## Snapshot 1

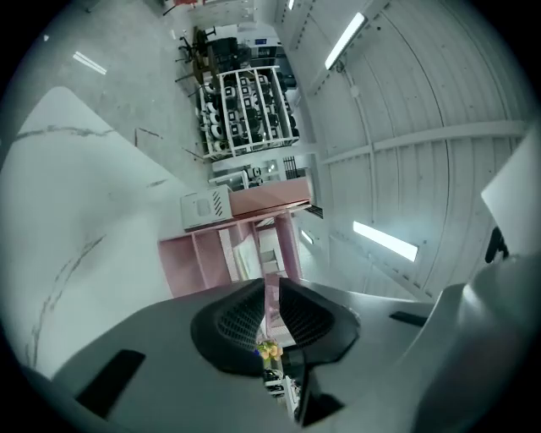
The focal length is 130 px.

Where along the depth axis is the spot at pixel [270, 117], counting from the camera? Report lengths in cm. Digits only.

242

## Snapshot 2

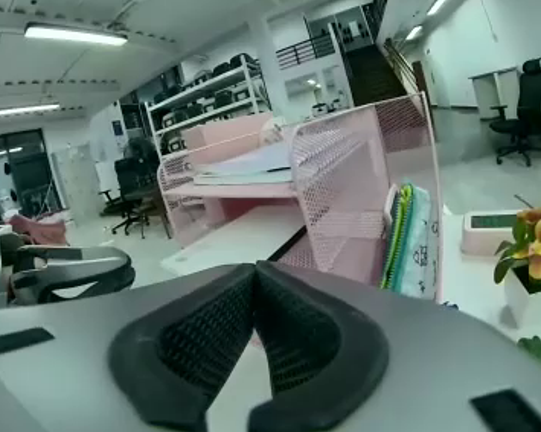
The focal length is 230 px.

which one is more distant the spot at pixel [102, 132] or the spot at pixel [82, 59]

spot at pixel [102, 132]

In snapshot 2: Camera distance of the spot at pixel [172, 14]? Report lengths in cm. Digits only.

210

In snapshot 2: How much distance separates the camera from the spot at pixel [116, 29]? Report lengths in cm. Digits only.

163

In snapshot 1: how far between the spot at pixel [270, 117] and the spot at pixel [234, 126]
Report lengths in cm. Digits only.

83

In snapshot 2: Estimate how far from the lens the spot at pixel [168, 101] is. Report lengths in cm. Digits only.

306

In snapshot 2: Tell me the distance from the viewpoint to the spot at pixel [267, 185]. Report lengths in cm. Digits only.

22

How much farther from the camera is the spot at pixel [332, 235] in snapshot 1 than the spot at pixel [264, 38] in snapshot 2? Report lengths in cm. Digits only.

86

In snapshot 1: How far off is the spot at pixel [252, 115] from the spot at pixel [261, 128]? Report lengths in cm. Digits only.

36

